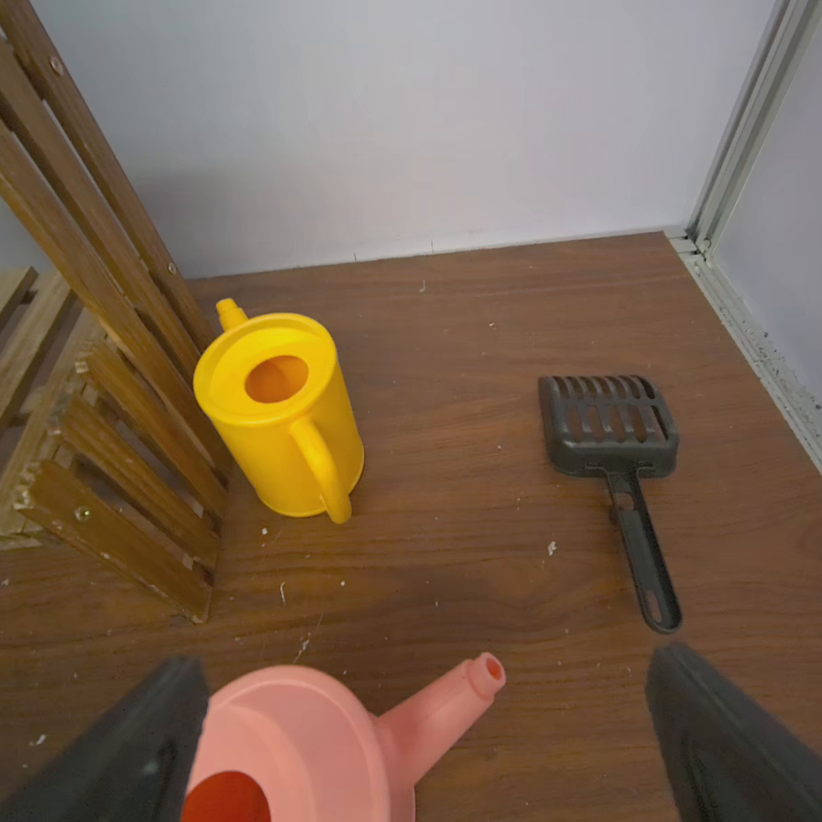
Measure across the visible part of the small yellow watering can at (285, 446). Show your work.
True span: about 14.5 cm
Edge pixels: (250, 319), (305, 515)
Span in pixels = sqrt((305 - 250)^2 + (515 - 319)^2) = 204 px
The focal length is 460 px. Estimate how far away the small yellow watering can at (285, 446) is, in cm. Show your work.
Depth = focal length * true span / span in pixels = 460 * 14.5 / 204 = 32.7 cm
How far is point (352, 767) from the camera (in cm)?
16.1
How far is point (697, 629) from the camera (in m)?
0.30
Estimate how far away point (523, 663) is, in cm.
30.1
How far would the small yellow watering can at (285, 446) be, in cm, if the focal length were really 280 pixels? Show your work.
Depth = focal length * true span / span in pixels = 280 * 14.5 / 204 = 19.9 cm
